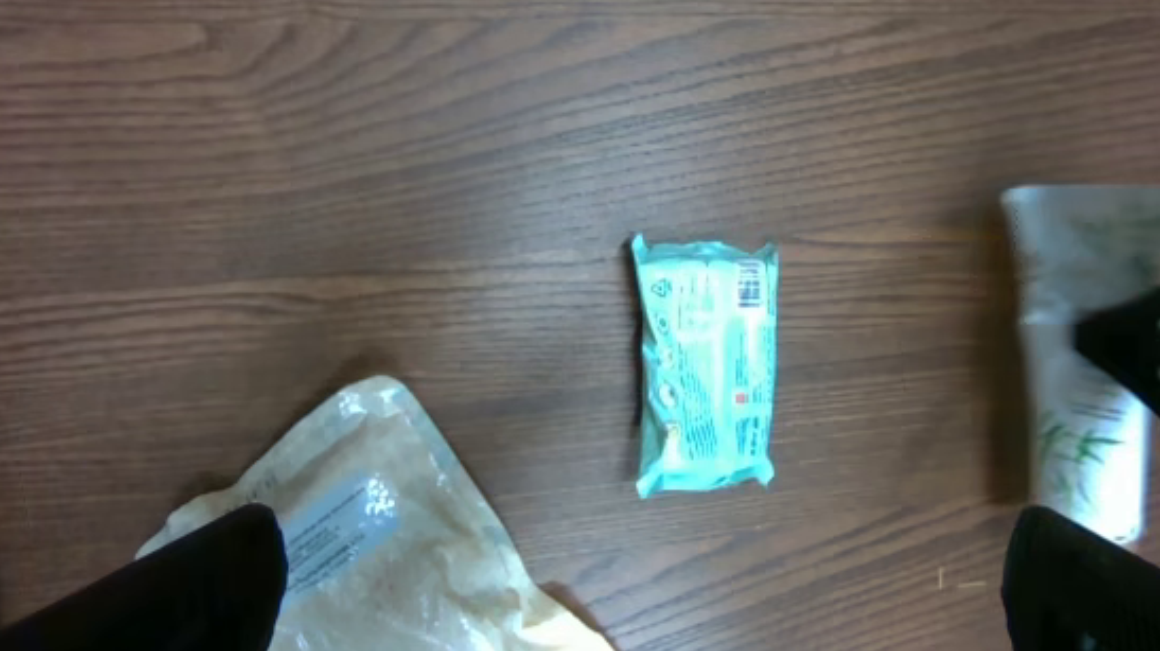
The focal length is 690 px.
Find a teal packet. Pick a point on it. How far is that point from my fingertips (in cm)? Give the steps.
Where the fingertips would meet: pixel (627, 544), depth ≈ 9.5 cm
Teal packet: pixel (707, 285), depth ≈ 34.8 cm
Forward = object depth - fingertip depth = 34.8 - 9.5 = 25.3 cm
Right of the fingertips ≈ 3.8 cm
Down from the fingertips ≈ -4.2 cm
Total distance = √(forward² + right² + down²) = √(25.3² + 3.8² + (-4.2)²) = 25.9 cm
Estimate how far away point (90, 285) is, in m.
0.313
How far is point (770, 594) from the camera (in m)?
0.388
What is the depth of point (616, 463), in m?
0.367
